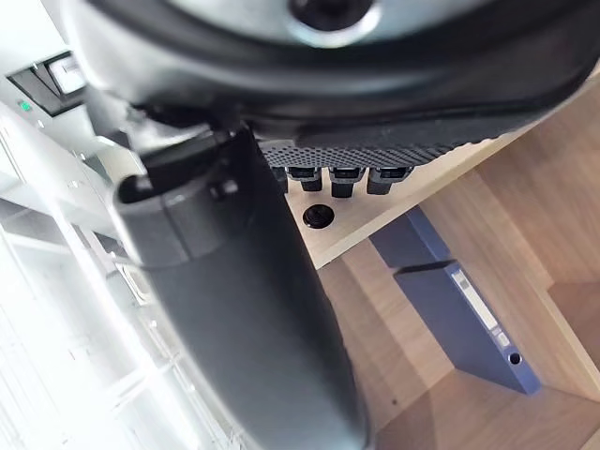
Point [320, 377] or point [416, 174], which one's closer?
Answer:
Point [320, 377]
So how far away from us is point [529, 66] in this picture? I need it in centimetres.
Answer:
About 4.6 centimetres
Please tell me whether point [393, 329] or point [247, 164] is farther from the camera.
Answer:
Point [393, 329]
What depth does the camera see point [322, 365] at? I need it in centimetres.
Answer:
About 6.7 centimetres
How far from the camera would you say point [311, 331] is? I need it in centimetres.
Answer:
About 6.5 centimetres
